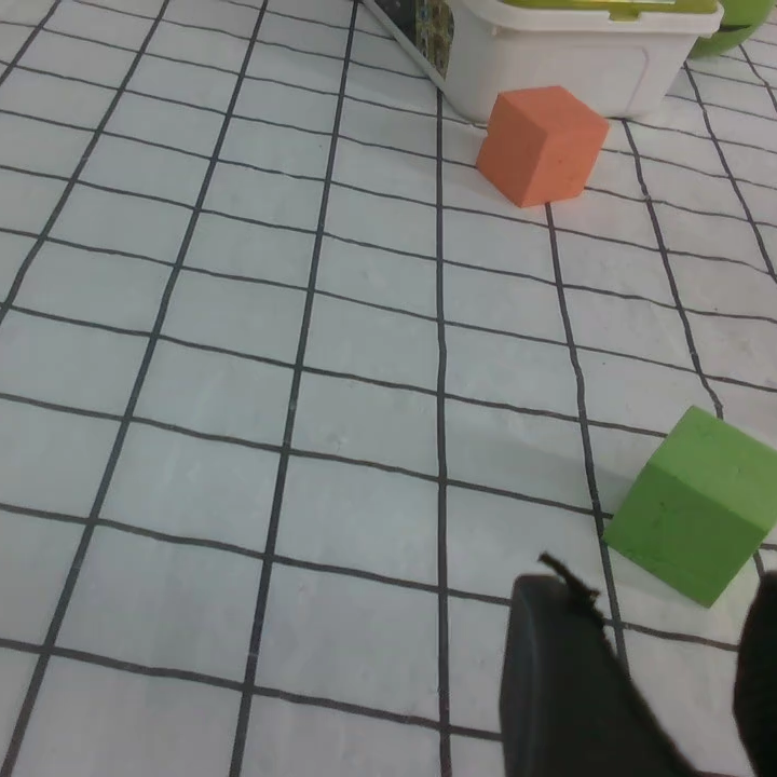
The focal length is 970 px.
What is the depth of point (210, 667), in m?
0.233
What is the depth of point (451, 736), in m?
0.232
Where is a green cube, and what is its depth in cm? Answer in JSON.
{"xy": [713, 487], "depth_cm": 26.1}
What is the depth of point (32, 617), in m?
0.234
